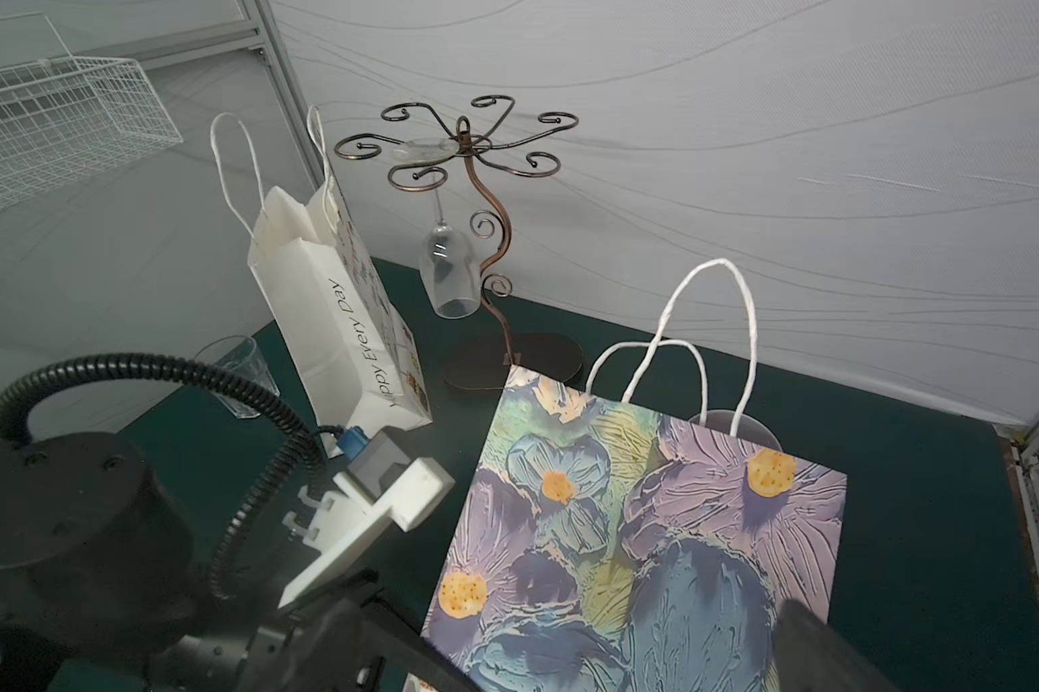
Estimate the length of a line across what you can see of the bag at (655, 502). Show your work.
Real span ≈ 19.6 cm
Edges: (485, 446), (834, 562)
Span in pixels = √((834 − 485)² + (562 − 446)²) = 368 px
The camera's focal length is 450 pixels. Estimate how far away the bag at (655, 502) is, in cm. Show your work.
Distance = focal length × real span / span in pixels = 450 × 19.6 / 368 = 24.0 cm
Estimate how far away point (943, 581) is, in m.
0.460
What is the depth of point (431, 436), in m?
0.626
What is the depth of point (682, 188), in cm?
62.4
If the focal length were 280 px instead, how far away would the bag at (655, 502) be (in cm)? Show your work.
Distance = focal length × real span / span in pixels = 280 × 19.6 / 368 = 14.9 cm
